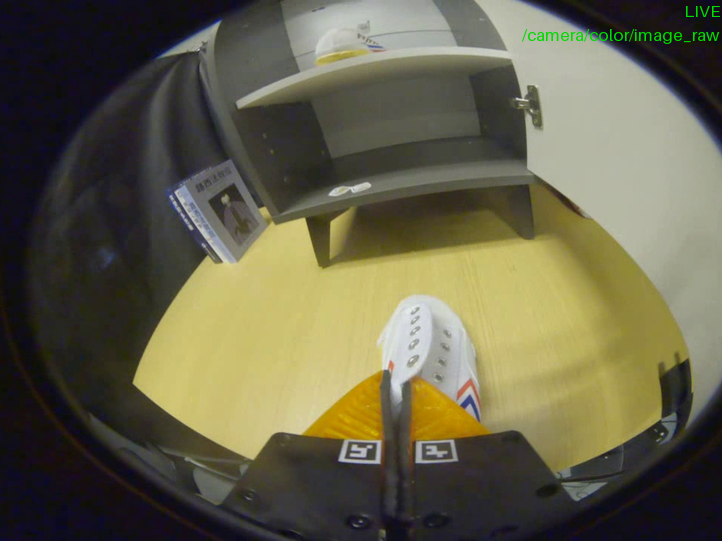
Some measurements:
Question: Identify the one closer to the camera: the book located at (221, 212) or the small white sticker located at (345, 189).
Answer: The small white sticker.

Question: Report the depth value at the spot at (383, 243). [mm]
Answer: 394 millimetres.

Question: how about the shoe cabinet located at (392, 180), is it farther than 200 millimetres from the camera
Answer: Yes.

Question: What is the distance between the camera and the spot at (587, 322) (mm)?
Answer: 184 millimetres.

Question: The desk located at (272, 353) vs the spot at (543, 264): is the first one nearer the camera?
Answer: No.

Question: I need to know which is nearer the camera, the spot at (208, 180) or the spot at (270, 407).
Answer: The spot at (270, 407).

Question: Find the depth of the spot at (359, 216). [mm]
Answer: 480 millimetres.

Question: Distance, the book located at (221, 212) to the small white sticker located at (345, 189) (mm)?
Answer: 350 millimetres.

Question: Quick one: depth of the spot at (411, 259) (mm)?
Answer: 347 millimetres.

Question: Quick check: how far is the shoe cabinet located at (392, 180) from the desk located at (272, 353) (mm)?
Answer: 306 millimetres.

